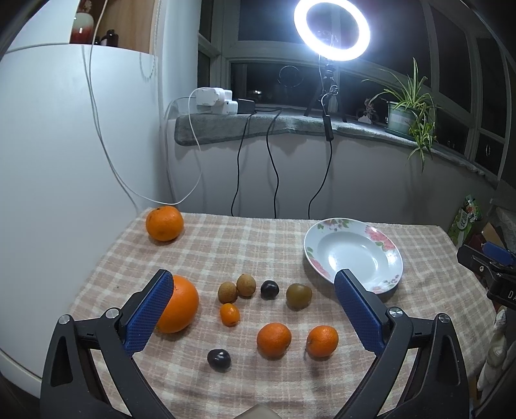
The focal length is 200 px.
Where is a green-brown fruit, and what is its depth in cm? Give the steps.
Pixel: (246, 284)
Edge pixels: (236, 285), (256, 285)
Apparent size = 256 - 236 = 20 px
Actual size ≈ 2.6 cm
Distance from the camera = focal length × actual size / apparent size = 200 × 2.6 / 20 = 26.0 cm
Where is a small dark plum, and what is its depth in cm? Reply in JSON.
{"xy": [219, 360], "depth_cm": 15.9}
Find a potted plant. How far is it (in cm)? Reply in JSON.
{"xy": [403, 111], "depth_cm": 43.9}
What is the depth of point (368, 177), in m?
0.524
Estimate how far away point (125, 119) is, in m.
0.326
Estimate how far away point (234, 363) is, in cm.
17.2
